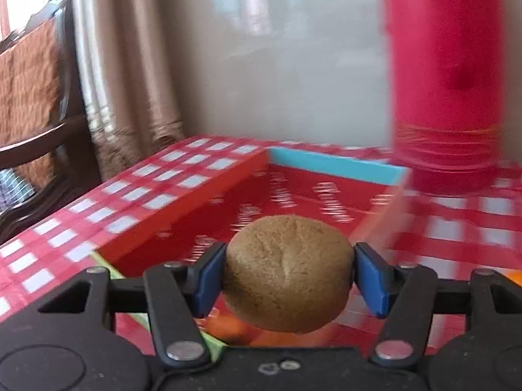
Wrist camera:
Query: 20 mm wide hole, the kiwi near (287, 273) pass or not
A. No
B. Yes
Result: A
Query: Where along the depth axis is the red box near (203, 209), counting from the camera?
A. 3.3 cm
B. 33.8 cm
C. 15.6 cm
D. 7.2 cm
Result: B
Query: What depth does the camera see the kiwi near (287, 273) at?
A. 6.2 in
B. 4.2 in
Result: B
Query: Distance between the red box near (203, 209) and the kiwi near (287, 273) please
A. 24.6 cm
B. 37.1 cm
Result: A
